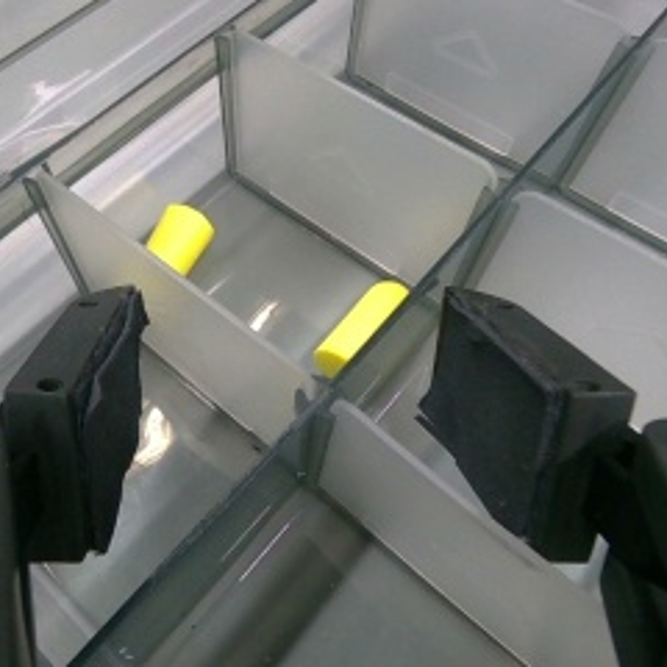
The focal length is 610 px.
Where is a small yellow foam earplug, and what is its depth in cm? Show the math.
Location: (184, 232)
Opposite edges: (160, 220), (202, 252)
Size in the image = sqrt((202 - 160)**2 + (252 - 220)**2) = 53 px
True size ~ 1.2 cm
Distance = focal length * true size / size in the image = 610 * 1.2 / 53 = 13.8 cm
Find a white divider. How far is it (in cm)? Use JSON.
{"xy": [223, 359], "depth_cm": 10.1}
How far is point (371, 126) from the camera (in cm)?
11.0
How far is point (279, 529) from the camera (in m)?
0.113
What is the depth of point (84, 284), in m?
0.130
